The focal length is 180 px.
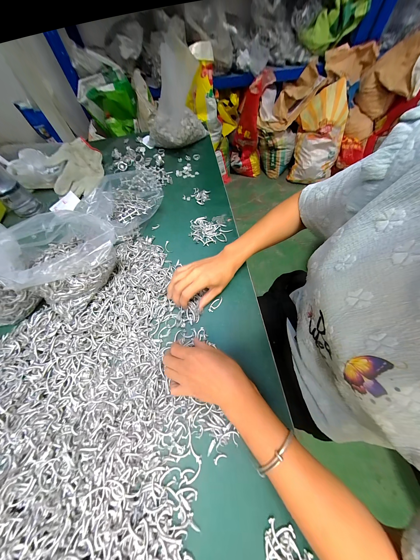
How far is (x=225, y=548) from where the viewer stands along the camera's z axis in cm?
21.8

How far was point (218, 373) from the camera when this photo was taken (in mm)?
238

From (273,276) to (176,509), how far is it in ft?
3.816

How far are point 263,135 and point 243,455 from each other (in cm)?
184.7

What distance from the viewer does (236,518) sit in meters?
0.230

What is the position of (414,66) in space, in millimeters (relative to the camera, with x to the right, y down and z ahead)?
(1118, -1165, 986)

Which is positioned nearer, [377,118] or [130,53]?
[130,53]

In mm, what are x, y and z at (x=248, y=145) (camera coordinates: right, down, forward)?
(309, -1065, 1433)

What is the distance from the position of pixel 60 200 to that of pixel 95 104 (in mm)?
1105

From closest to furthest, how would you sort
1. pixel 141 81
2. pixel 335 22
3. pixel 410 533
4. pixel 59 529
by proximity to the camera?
pixel 410 533
pixel 59 529
pixel 141 81
pixel 335 22

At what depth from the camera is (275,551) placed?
0.213m

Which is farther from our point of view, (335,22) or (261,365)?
(335,22)

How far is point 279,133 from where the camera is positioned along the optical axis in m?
1.407

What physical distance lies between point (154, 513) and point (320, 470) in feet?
0.699

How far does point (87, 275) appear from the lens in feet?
1.051

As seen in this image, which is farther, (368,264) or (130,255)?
(130,255)

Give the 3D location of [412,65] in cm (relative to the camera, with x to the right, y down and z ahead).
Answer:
(113.9, -120.5, 101.5)

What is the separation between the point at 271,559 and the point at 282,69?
2.068 meters

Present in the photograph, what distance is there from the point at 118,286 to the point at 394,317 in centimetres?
41.1

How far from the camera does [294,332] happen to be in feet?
1.305

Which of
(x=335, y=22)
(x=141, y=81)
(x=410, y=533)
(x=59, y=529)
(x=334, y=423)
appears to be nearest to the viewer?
(x=410, y=533)

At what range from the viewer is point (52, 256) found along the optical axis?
322 mm

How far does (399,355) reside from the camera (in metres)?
0.166
